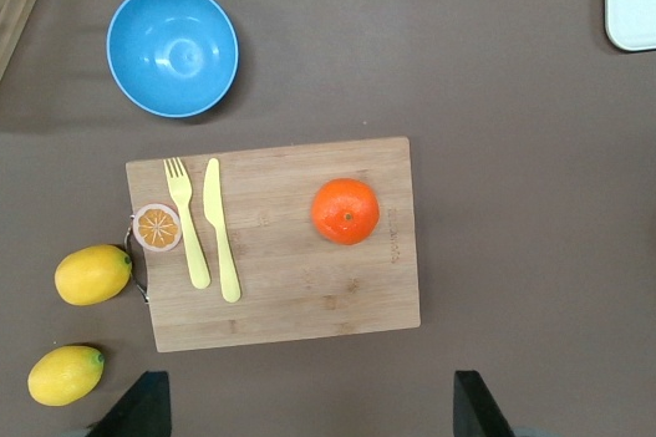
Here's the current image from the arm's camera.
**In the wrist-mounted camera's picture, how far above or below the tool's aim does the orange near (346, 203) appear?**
The TCP, moving up or down in the tool frame to center on the orange near (346, 203), needs to go 2.7 cm up.

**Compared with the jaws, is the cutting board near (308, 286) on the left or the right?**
To bring the tool in line with the cutting board near (308, 286), nudge it left.

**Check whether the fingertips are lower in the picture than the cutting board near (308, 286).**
Yes.

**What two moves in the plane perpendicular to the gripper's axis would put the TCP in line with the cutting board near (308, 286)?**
The sideways and vertical offset from the gripper's axis to the cutting board near (308, 286) is 3.4 cm left and 8.1 cm down.

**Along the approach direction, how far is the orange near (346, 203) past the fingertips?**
Projected onto the approach axis, the distance from the fingertips to the orange near (346, 203) comes to 35.9 cm.

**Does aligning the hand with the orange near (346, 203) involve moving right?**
yes

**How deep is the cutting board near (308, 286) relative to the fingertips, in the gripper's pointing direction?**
The gripper's remaining advance to be level with the cutting board near (308, 286) is 42.0 cm.

